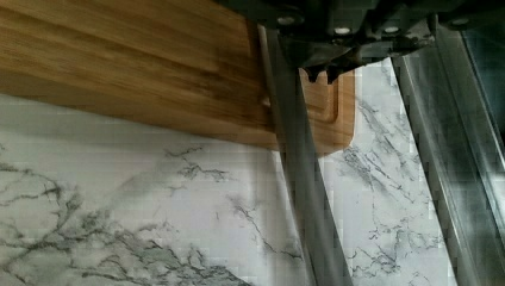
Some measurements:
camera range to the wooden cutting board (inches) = 6.6
